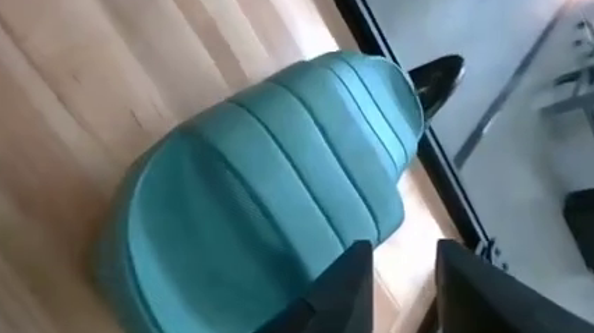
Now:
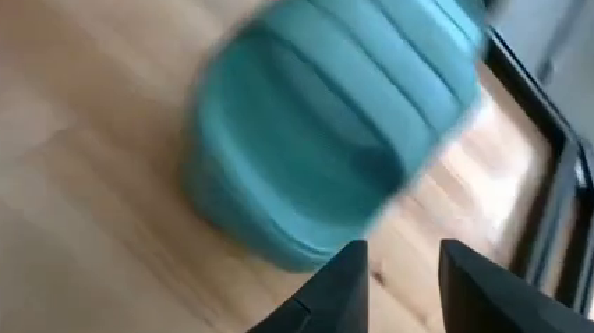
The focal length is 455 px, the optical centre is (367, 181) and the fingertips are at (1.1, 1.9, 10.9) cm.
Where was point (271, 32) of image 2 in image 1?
[205, 140]
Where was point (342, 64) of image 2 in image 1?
[272, 184]
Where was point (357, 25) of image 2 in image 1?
[296, 149]
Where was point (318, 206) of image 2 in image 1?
[214, 312]
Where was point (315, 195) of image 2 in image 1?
[214, 301]
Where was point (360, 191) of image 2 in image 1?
[265, 297]
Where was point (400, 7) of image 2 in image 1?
[343, 133]
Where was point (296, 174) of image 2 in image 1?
[203, 278]
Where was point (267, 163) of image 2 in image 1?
[176, 267]
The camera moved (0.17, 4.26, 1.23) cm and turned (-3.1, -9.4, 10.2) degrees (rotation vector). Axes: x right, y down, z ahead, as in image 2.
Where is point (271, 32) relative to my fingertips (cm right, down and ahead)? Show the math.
Same point in image 1: (205, 140)
Lens distortion: small
Without the rotation = (205, 140) rotated by (3.1, 9.4, -10.2) degrees = (278, 139)
Parallax in y = 139 − 32 = 107 px
Pixels from centre = 139 − 181 = -42 px
Depth = (focal length × move down − pixels from centre × move ahead) / parallax = (455 × 4.26 − (-42) × 1.23) / 107 = (1938.3 − (-51.66)) / 107 = 1989.96 / 107 = 18.6 cm
Right of the camera = (x − centre x) × depth / focal length = (271 − 367) × 18.6 / 455 = -3.9 cm
Down from the camera = (y − centre y) × depth / focal length = (32 − 181) × 18.6 / 455 = -6.1 cm
From the fingertips = (right, down, depth) − fingertips = (-3.9, -6.1, 18.6) − (1.1, 1.9, 10.9) = (-5.0, -8.0, 7.7) cm
Between the fingers? no
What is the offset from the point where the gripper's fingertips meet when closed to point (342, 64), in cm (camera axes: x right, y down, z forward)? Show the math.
Same point in image 1: (272, 184)
Lens distortion: small
Without the rotation = (272, 184) rotated by (3.1, 9.4, -10.2) degrees = (347, 170)
Parallax in y = 170 − 64 = 106 px
Pixels from centre = 170 − 181 = -11 px
Depth = (focal length × move down − pixels from centre × move ahead) / parallax = (455 × 4.26 − (-11) × 1.23) / 106 = (1938.3 − (-13.53)) / 106 = 1951.83 / 106 = 18.4 cm
Right of the camera = (x − centre x) × depth / focal length = (342 − 367) × 18.4 / 455 = -1.0 cm
Down from the camera = (y − centre y) × depth / focal length = (64 − 181) × 18.4 / 455 = -4.7 cm
From the fingertips = (right, down, depth) − fingertips = (-1.0, -4.7, 18.4) − (1.1, 1.9, 10.9) = (-2.1, -6.6, 7.5) cm
Between the fingers? no
